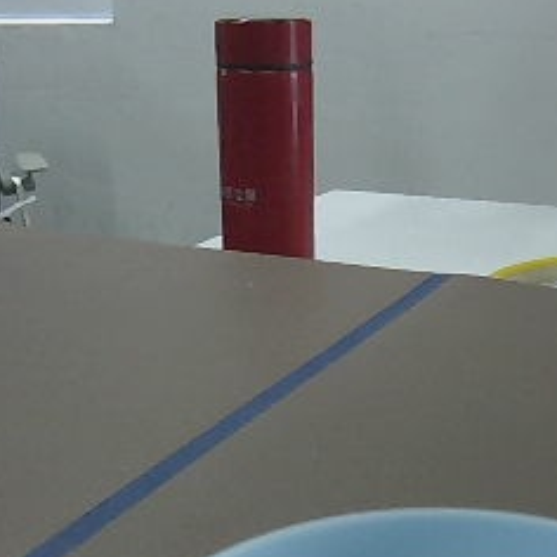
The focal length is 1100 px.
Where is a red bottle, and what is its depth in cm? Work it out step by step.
Position in the image: (267, 178)
Opposite edges: (220, 138), (312, 138)
Size in the image = 312 − 220 = 92 px
Physical size ≈ 6.1 cm
Depth = focal length × physical size / size in the image = 1100 × 6.1 / 92 = 72.9 cm
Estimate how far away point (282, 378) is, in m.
0.438
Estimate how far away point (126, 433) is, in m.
0.390
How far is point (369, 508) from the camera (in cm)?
33.3
